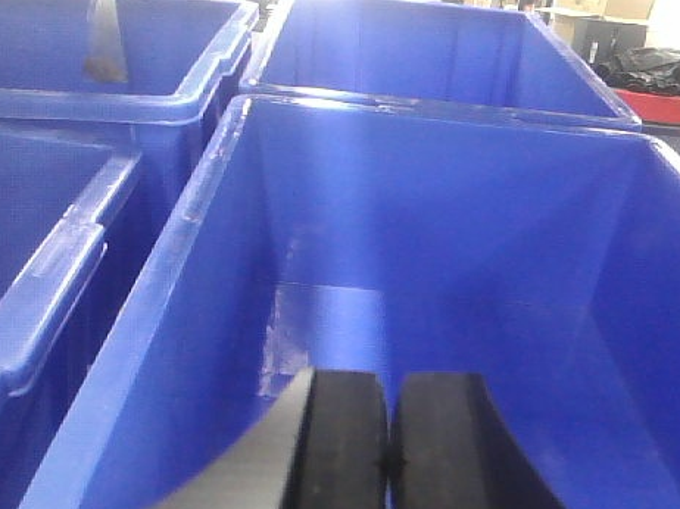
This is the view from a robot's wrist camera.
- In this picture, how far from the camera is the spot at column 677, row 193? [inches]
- Depth: 20.5 in.
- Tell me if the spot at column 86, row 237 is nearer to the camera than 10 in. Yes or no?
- No
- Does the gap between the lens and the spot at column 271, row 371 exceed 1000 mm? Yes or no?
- No
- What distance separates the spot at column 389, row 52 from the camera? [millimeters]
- 1003 mm, roughly.
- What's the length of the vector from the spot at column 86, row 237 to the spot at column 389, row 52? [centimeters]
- It comes to 71.0 cm.
